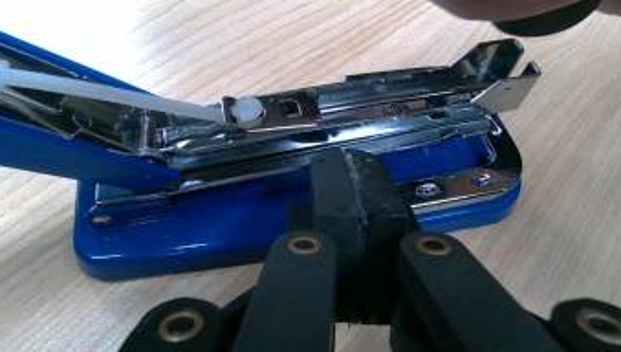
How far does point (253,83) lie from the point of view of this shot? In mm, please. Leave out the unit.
155
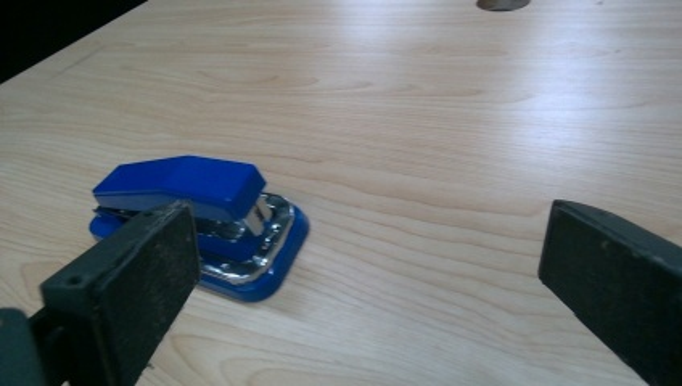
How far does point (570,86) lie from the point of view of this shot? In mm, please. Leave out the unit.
239
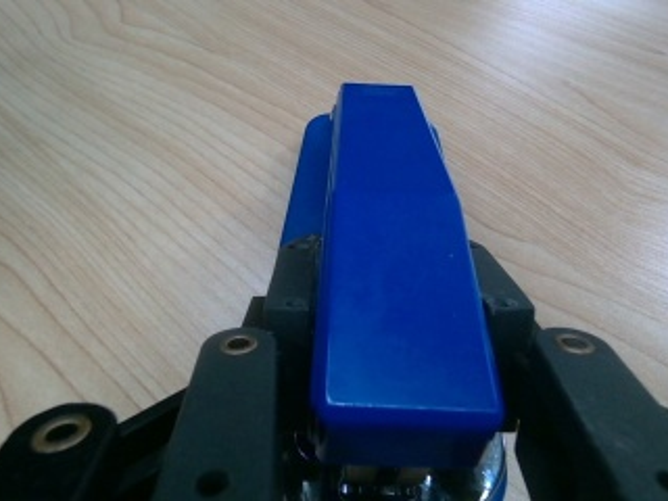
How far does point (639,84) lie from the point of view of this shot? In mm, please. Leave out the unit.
200
